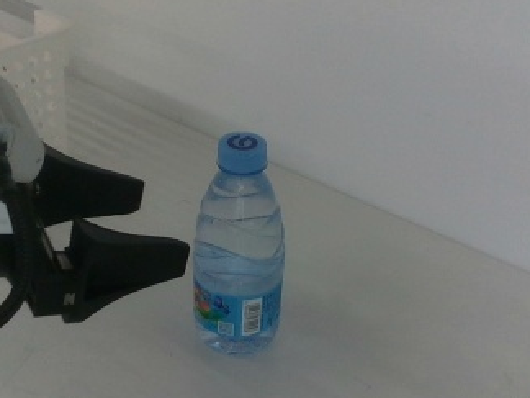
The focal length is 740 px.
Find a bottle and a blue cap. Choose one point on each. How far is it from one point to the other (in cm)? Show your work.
Bottle: at (238, 244), depth ≈ 48.3 cm
Blue cap: at (242, 144), depth ≈ 47.1 cm
Offset across the image ≈ 6.4 cm
Depth offset = 48.3 − 47.1 = 1.2 cm
Total distance = √(offset across the image² + depth offset²) = √(6.4² + 1.2²) = 6.5 cm
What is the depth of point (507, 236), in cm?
63.8
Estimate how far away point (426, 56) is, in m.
0.603
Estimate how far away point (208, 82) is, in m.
0.777
